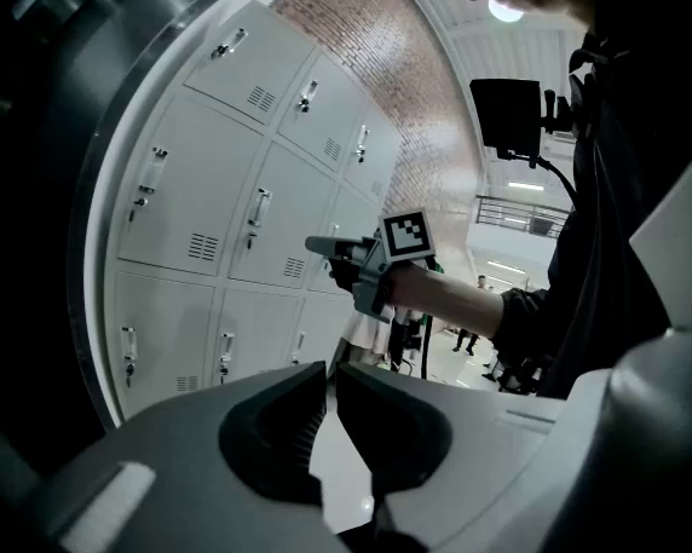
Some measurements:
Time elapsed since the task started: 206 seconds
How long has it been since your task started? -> 206 seconds
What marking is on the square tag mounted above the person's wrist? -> A black-and-white blocky marker pattern
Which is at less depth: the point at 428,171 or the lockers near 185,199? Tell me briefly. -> The lockers near 185,199.
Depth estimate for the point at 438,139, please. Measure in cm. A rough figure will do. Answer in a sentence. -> The point at 438,139 sits about 200 cm away.
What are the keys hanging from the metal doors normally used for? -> They are used to lock and unlock the doors.
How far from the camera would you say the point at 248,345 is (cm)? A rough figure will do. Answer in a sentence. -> The depth is 56 cm.
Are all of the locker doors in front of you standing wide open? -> No, the locker doors in view are shut.
